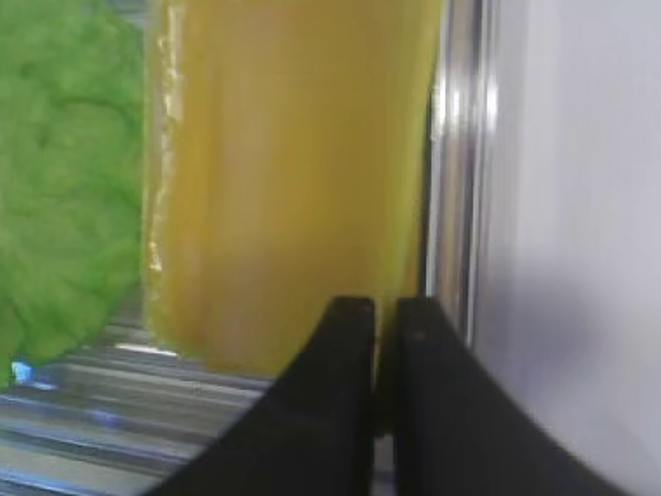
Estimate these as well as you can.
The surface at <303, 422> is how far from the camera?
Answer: 0.084 m from the camera.
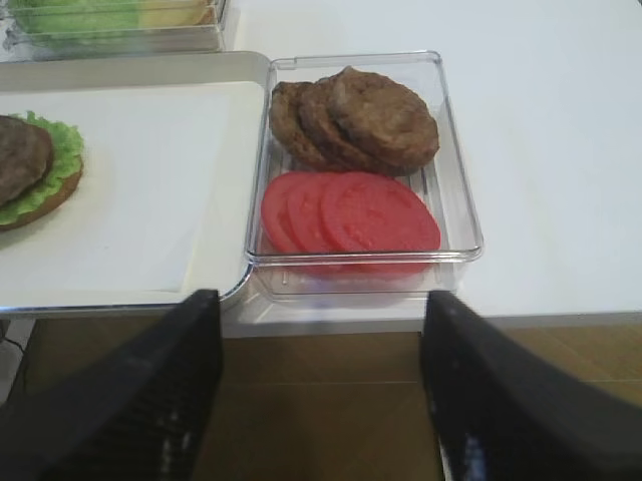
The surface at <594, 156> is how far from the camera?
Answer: 0.376 m from the camera.
